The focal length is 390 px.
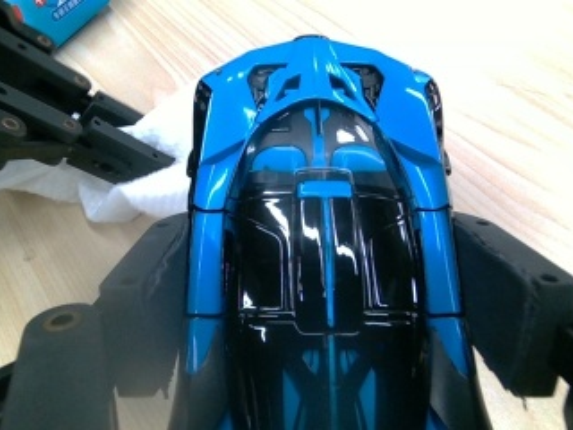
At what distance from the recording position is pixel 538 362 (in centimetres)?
6.7

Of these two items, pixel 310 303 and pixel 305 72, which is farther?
pixel 305 72

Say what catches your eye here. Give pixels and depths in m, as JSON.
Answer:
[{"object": "wipe", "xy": [115, 203], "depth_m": 0.175}]

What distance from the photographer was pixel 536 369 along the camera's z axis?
0.067 meters

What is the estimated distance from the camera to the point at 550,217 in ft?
0.594

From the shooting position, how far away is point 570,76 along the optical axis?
22.6 cm

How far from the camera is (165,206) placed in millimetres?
173

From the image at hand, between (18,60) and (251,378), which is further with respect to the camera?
(18,60)

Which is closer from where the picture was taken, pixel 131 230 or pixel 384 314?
pixel 384 314

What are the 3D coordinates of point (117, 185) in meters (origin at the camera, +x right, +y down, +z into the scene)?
(-0.076, -0.013, 0.173)

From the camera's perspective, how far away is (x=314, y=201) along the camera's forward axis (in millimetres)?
72

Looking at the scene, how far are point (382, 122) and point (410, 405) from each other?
0.191 ft

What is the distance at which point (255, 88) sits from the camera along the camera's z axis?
95 mm

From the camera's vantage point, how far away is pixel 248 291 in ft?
0.231

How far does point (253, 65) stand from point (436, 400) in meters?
0.084

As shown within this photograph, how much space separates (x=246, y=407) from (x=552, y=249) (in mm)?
165

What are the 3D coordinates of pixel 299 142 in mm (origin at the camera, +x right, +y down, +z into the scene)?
(3, -16, 84)
